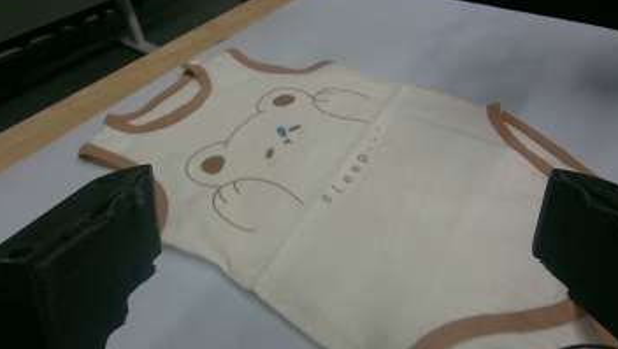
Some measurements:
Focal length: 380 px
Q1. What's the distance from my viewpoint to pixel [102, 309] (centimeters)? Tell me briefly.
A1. Seen from the camera, pixel [102, 309] lies at a depth of 6.9 cm.

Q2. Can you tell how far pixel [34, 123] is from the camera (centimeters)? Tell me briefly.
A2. Pixel [34, 123] lies at roughly 42.5 cm from the camera.

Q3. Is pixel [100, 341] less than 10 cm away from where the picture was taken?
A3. Yes.

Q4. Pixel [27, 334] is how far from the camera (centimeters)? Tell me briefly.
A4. Pixel [27, 334] sits 5.7 cm from the camera.

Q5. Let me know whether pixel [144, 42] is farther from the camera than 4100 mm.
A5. No.

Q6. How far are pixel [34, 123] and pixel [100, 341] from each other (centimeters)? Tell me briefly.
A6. Going straight from pixel [34, 123] to pixel [100, 341] covers 45.8 cm.

